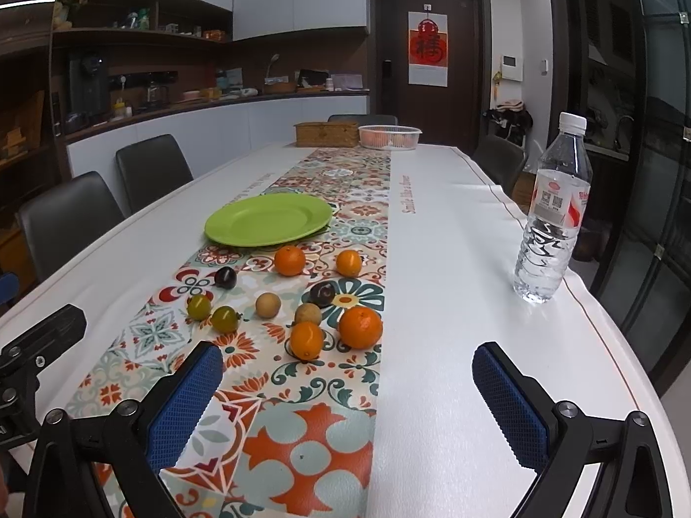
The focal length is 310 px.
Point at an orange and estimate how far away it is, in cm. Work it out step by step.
Pixel: (358, 325)
Edge pixels: (338, 327), (382, 327)
Size in pixels = 382 − 338 = 44 px
Physical size ≈ 3.9 cm
Distance from the camera = focal length × physical size / size in pixels = 310 × 3.9 / 44 = 27.5 cm
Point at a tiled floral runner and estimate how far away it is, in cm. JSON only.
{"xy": [273, 470], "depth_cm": 16.6}
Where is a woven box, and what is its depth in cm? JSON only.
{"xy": [312, 134], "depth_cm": 118.8}
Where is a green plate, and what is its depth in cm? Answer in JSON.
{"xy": [273, 218], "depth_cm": 52.8}
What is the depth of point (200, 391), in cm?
8.6
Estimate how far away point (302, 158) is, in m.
1.01
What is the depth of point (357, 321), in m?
0.26
